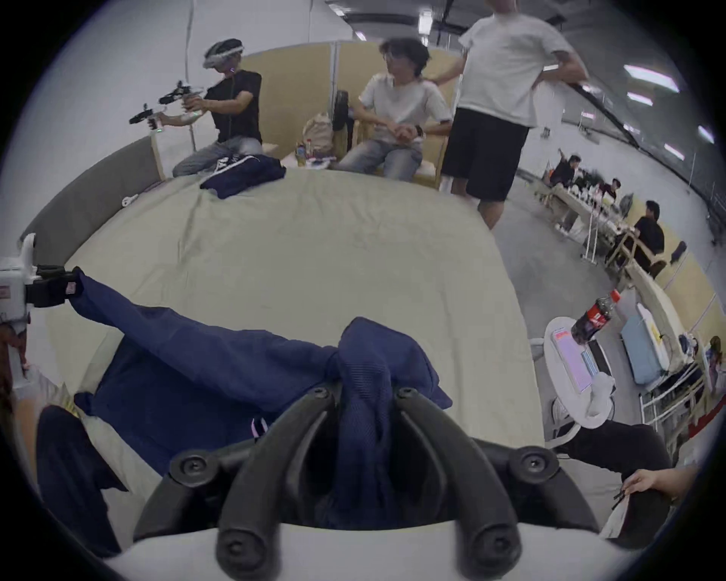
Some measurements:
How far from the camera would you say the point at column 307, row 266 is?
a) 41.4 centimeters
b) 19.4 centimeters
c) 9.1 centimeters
a)
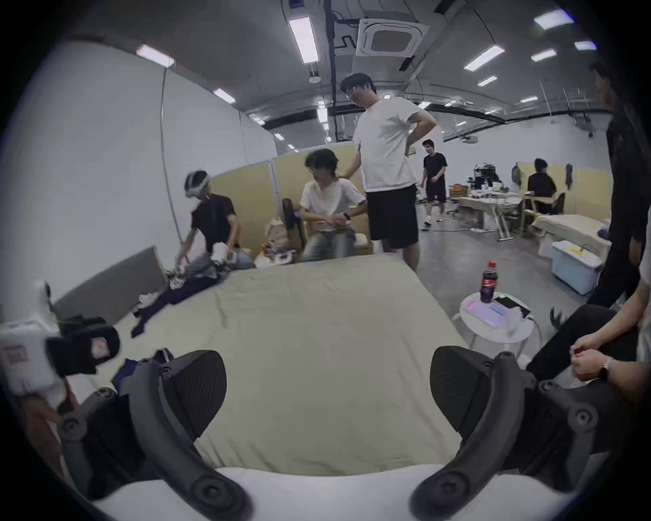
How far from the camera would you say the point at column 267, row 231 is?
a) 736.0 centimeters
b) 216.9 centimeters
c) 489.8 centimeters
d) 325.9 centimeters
b)
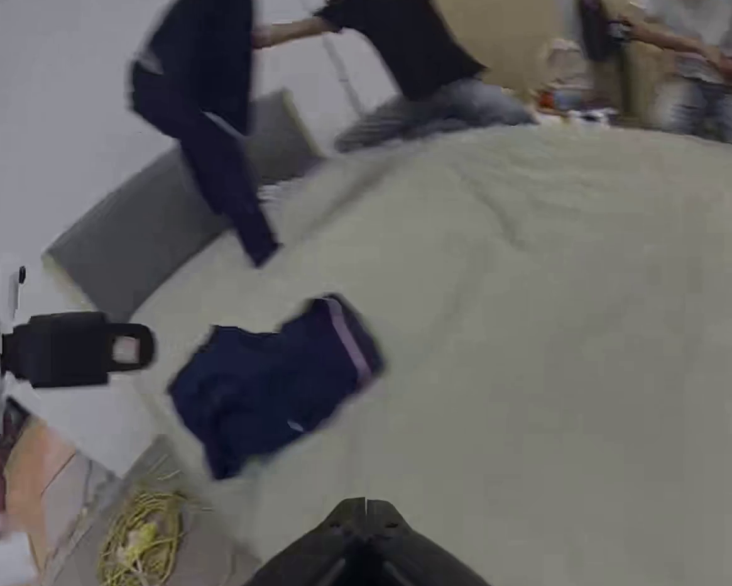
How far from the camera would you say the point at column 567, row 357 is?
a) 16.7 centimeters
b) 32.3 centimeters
b)
